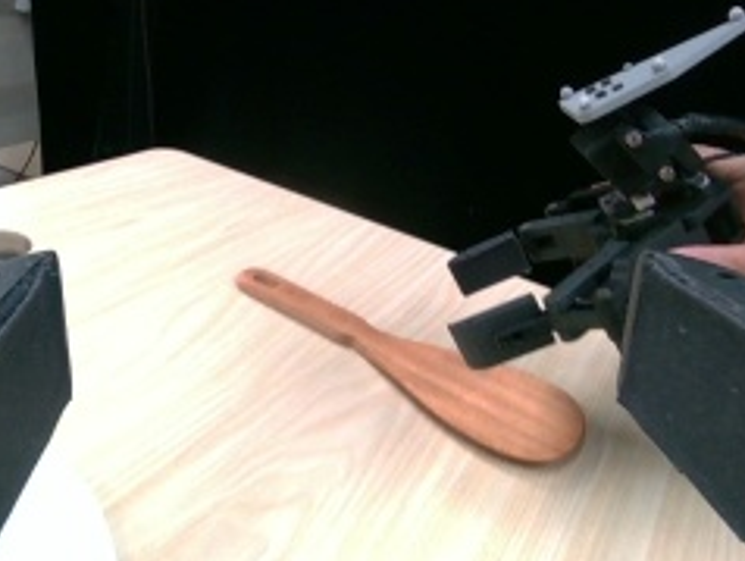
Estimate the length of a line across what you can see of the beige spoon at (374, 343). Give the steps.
Real span ≈ 21.6 cm
Endpoints: (239, 276), (578, 446)
Span in the image = √((578 − 239)² + (446 − 276)²) = 379 px
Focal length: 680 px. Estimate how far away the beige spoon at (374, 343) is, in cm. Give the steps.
Depth = focal length × real span ÷ span in the image = 680 × 21.6 ÷ 379 = 38.8 cm
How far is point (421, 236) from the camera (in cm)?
131.2
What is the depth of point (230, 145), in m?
1.510
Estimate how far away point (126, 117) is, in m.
1.437
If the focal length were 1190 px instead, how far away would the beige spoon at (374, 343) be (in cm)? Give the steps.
Depth = focal length × real span ÷ span in the image = 1190 × 21.6 ÷ 379 = 67.8 cm
